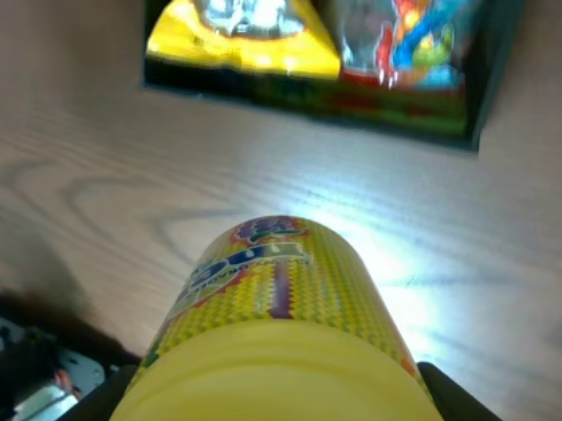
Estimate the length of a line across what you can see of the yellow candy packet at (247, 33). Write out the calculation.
Physical size: about 9.9 cm
Opposite edges: (155, 27), (331, 40)
Size in the image = sqrt((331 - 155)^2 + (40 - 27)^2) = 176 px
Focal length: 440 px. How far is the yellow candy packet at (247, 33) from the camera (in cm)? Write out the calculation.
Distance from the camera = focal length * physical size / size in the image = 440 * 9.9 / 176 = 24.8 cm
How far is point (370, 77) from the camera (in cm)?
24.5
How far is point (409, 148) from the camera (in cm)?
28.6
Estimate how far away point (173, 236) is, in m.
0.40
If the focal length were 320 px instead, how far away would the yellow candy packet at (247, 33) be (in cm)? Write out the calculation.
Distance from the camera = focal length * physical size / size in the image = 320 * 9.9 / 176 = 18.0 cm
